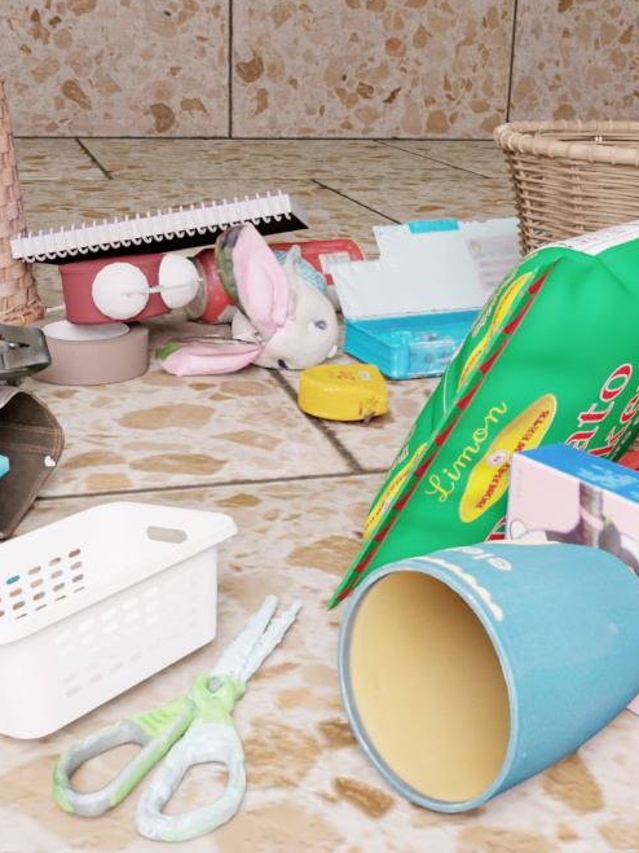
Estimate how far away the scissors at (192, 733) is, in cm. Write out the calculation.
Edge pixels: (54, 797), (300, 609)
Physical span across the view ≈ 12.2 cm
Span in the image = √((300 - 54)² + (797 - 609)²) = 310 px
Focal length ≈ 1190 px
Depth = focal length × physical span / span in the image = 1190 × 12.2 / 310 = 46.8 cm
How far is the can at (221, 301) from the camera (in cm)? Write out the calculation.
Edge pixels: (196, 268), (363, 257)
Physical span across the view ≈ 15.1 cm
Span in the image = √((363 - 196)² + (268 - 257)²) = 167 px
Depth = focal length × physical span / span in the image = 1190 × 15.1 / 167 = 107.6 cm
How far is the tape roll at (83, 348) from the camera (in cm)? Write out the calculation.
Edge pixels: (49, 351), (148, 355)
Physical span across the view ≈ 7.5 cm
Span in the image = √((148 - 49)² + (355 - 351)²) = 99 px
Depth = focal length × physical span / span in the image = 1190 × 7.5 / 99 = 90.2 cm
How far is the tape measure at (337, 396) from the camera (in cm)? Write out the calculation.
Edge pixels: (298, 393), (389, 395)
Physical span across the view ≈ 6.2 cm
Span in the image = √((389 - 298)² + (395 - 393)²) = 91 px
Depth = focal length × physical span / span in the image = 1190 × 6.2 / 91 = 81.1 cm
